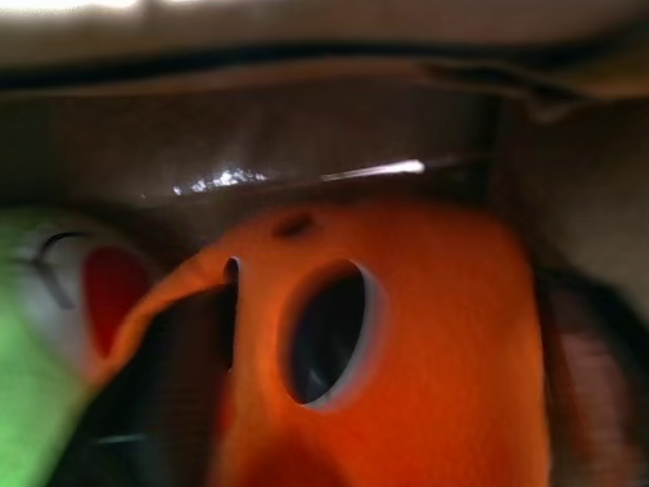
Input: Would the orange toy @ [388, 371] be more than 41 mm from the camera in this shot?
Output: yes
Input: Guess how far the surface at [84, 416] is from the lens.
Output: ~69 mm
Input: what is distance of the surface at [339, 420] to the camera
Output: ~88 mm
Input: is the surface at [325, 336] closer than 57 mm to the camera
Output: no
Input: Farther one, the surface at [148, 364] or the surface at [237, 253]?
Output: the surface at [237, 253]
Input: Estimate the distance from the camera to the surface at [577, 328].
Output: ~88 mm
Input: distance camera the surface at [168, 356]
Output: ~82 mm
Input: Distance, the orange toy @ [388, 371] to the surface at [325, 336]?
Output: ~14 mm
